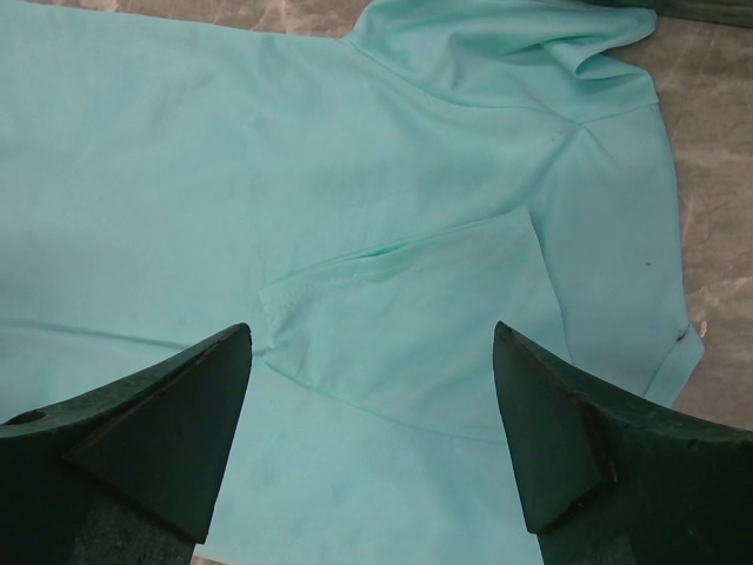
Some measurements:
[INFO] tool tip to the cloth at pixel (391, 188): 14.2 centimeters
